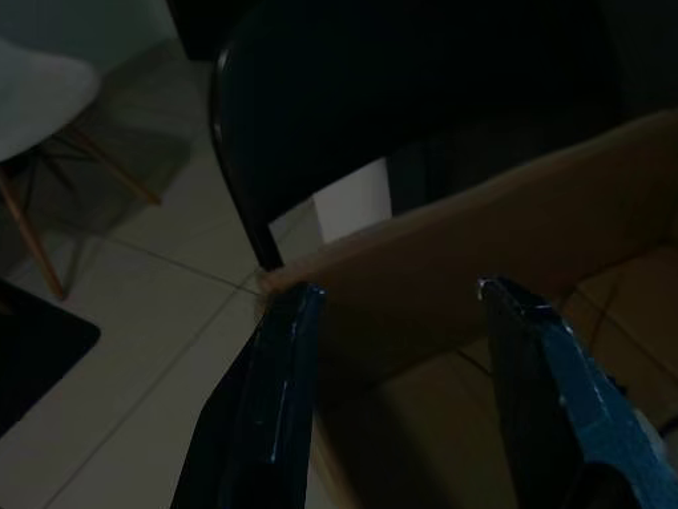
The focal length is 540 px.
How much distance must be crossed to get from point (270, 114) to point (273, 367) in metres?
0.389

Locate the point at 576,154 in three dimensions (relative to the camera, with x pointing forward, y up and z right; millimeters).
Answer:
(431, 81, 193)

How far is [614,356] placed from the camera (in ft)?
1.584

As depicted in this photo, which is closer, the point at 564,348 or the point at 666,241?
the point at 564,348

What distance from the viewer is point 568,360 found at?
0.247 ft

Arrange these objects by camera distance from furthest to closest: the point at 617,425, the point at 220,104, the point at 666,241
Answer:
the point at 666,241 → the point at 220,104 → the point at 617,425

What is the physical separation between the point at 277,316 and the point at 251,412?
2.2cm

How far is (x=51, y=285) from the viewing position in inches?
49.35

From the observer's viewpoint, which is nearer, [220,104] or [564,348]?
[564,348]

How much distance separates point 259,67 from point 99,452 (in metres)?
0.836

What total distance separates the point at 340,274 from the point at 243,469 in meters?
0.325

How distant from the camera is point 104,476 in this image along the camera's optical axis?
967mm

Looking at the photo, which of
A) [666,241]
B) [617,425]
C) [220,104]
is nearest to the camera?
[617,425]

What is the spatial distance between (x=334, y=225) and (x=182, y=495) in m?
0.808

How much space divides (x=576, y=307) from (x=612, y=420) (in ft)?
1.619

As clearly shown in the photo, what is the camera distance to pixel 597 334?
498mm

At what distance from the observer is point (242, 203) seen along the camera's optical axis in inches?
17.78

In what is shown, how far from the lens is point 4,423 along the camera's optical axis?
1.064 m

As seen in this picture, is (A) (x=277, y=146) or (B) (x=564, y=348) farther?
(A) (x=277, y=146)

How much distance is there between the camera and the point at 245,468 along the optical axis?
0.217 ft

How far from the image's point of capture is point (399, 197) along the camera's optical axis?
803 mm

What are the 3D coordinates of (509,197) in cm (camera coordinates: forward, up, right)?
(41.7, 4.5, 13.3)

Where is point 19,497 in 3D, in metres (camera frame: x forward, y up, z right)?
(0.964, -0.410, -0.538)
